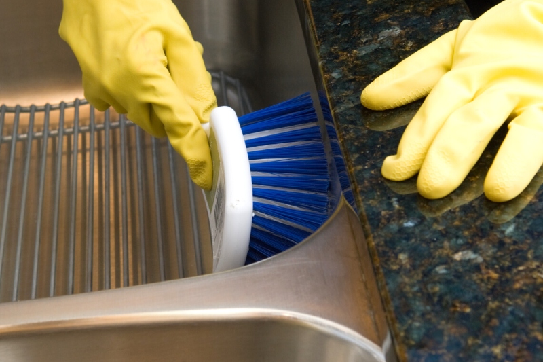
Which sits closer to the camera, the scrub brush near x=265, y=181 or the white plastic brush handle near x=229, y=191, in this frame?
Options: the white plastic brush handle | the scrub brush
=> the white plastic brush handle
